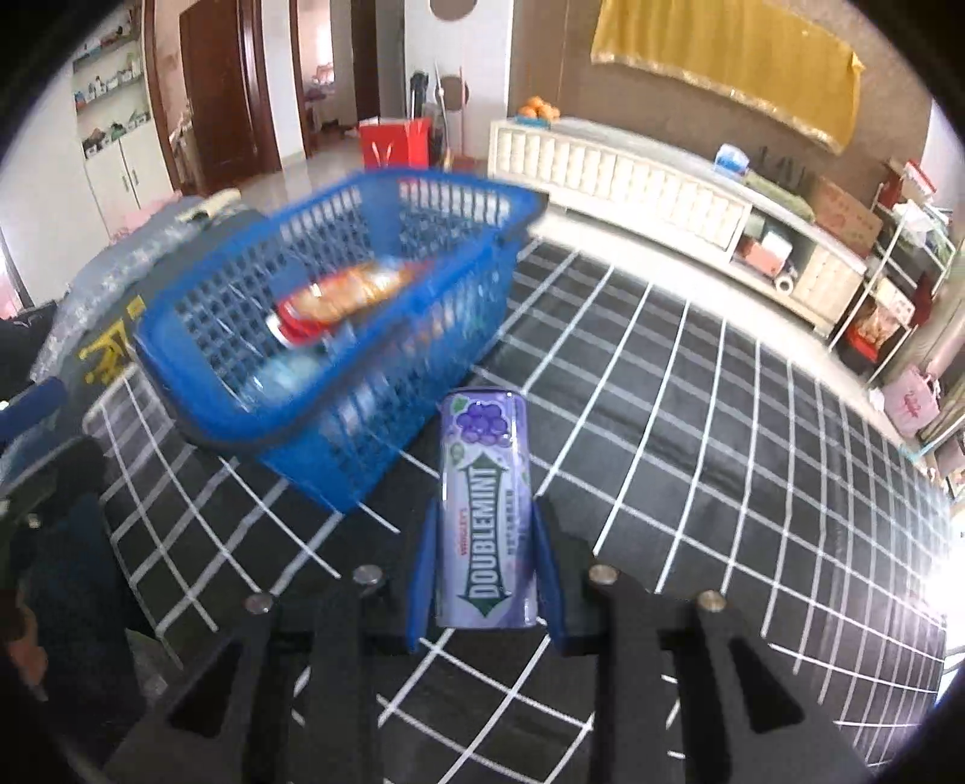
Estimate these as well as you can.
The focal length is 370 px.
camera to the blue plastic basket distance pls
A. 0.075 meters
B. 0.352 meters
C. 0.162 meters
C. 0.162 meters

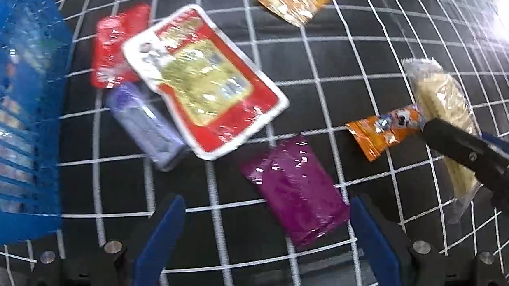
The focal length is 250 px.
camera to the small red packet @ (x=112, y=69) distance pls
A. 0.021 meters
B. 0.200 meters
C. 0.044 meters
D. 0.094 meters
B. 0.200 meters

